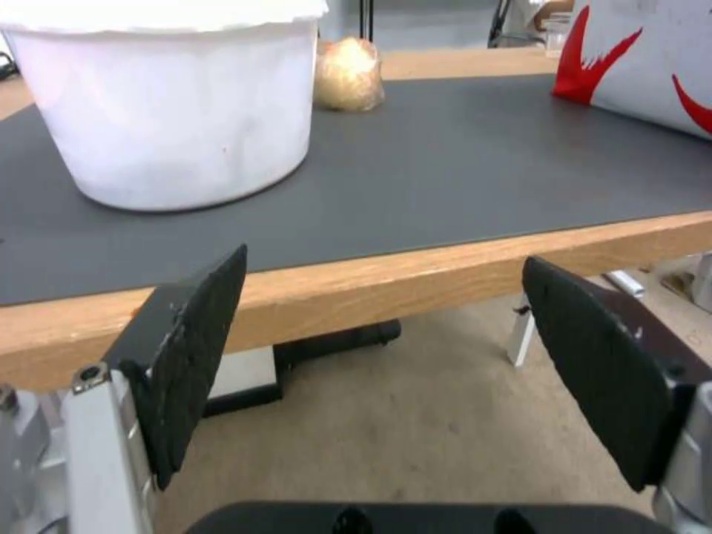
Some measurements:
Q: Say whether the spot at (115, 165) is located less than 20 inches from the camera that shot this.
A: Yes.
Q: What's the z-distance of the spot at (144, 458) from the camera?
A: 76 millimeters from the camera.
